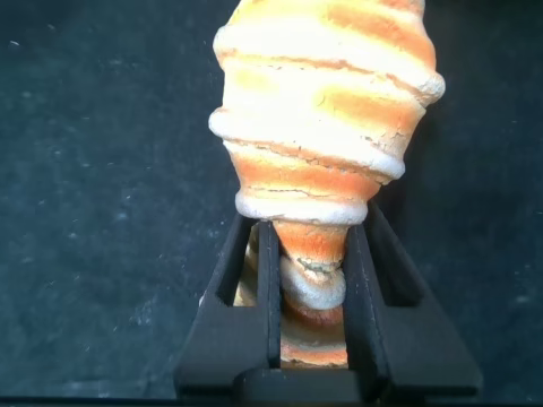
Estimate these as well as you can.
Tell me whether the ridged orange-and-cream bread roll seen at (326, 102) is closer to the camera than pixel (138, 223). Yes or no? Yes.
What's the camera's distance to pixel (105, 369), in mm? 164 mm.
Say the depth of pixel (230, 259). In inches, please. 3.6 in.
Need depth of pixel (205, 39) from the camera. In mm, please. 129 mm.
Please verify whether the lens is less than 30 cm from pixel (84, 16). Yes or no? Yes.
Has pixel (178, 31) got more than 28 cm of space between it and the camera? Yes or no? No.
